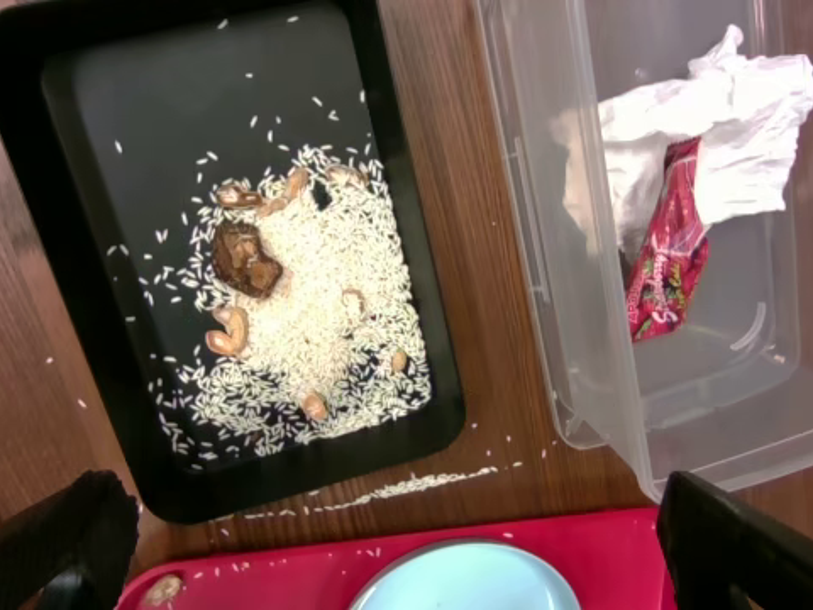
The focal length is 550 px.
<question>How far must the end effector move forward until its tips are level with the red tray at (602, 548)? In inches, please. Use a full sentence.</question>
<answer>The forward distance from the fingertips along the tool axis to the red tray at (602, 548) is 8.5 inches.</answer>
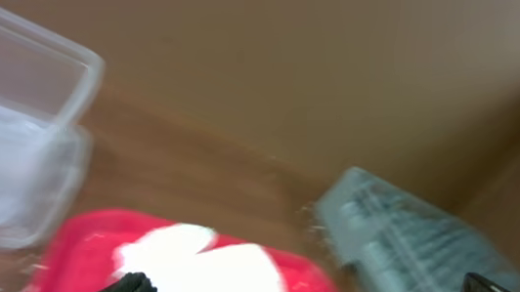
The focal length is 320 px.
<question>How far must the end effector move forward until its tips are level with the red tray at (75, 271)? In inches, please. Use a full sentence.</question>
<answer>The forward distance from the fingertips along the tool axis to the red tray at (75, 271) is 4.8 inches.</answer>
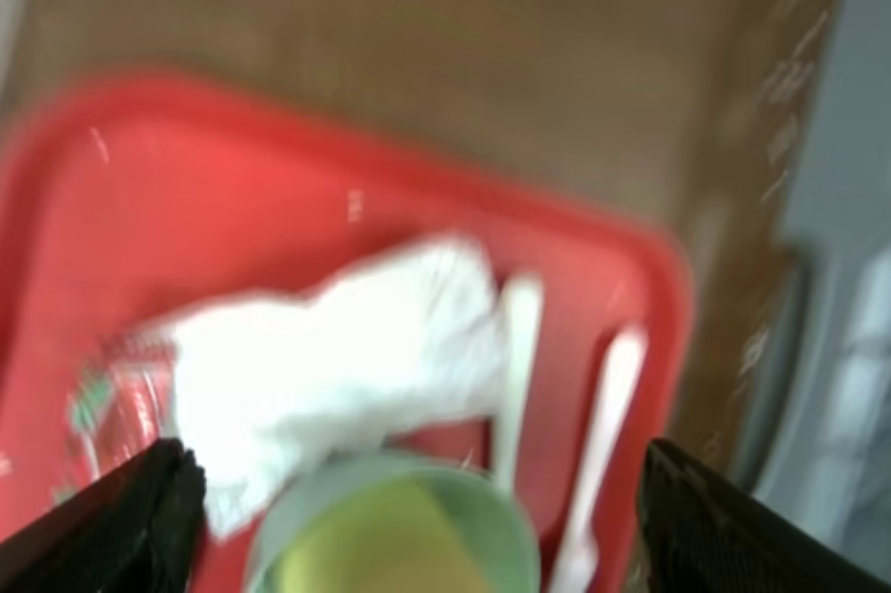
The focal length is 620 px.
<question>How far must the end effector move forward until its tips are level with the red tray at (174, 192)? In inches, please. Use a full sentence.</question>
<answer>The forward distance from the fingertips along the tool axis to the red tray at (174, 192) is 5.5 inches.</answer>
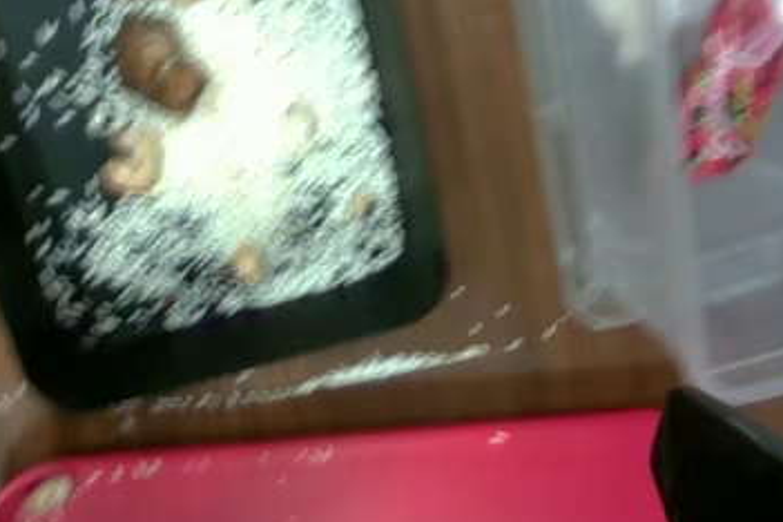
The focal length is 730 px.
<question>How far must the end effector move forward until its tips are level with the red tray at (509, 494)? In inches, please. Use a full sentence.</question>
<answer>The forward distance from the fingertips along the tool axis to the red tray at (509, 494) is 8.1 inches.</answer>
